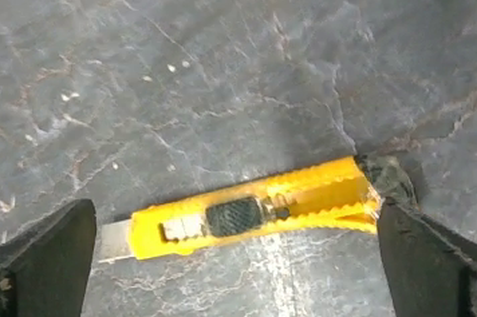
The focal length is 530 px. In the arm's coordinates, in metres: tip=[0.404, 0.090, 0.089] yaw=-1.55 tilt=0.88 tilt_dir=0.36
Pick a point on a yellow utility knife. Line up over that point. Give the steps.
Yellow utility knife: pixel (341, 193)
Spot straight below the gripper: (297, 185)
Gap right in the picture ≈ 0.017 m
Gap up in the picture ≈ -0.002 m
Picture right, in the arm's axes = (cos(yaw), sin(yaw)) = (cos(-1.55), sin(-1.55)) = (0.021, -1.000)
Picture up, in the arm's axes = (-sin(yaw), cos(yaw)) = (1.000, 0.021)
Move = gap right · picture right + gap up · picture up = 0.017 · (0.021, -1.000) + (-0.002) · (1.000, 0.021) = (-0.002, -0.017) m
Goal = tip + move = (0.404, 0.090) + (-0.002, -0.017) = (0.402, 0.073) m
Distance to move = √((-0.002)² + (-0.017)²) = 0.017 m
Lined up already (within 0.02 m)? 0.017 < 0.02, so yes
